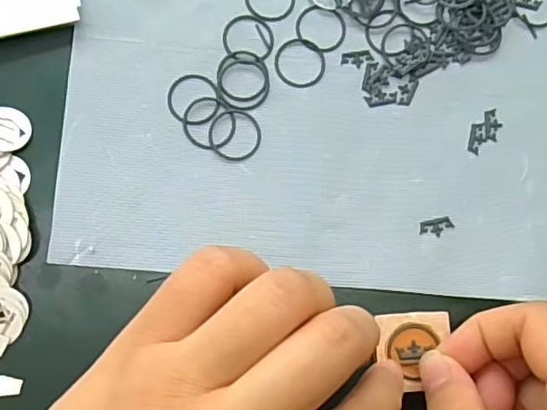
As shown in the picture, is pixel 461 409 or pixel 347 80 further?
pixel 347 80

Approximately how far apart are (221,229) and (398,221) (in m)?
0.070

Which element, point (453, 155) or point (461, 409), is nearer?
point (461, 409)

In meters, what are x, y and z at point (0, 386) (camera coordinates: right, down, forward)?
(-0.099, 0.066, 0.202)

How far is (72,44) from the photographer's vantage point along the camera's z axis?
22.8 centimetres

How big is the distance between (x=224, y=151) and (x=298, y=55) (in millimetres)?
51

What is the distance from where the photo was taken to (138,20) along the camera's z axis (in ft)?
0.758

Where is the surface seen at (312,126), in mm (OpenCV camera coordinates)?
(16, -31, 230)

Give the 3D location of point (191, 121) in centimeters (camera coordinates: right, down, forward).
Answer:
(-3.2, -3.3, 22.7)

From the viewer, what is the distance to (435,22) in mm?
244

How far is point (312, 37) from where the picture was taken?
0.238 m

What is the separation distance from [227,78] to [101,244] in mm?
82

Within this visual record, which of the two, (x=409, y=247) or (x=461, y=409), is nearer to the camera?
(x=461, y=409)

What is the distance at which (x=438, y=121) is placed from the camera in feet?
0.777

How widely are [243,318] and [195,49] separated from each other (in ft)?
0.415

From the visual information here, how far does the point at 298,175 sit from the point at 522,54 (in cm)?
11.0

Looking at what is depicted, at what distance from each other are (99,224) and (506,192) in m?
0.162

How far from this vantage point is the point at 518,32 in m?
0.246

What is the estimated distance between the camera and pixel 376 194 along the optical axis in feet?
0.749

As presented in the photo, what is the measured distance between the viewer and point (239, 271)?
16.4 cm

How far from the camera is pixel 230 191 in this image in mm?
223
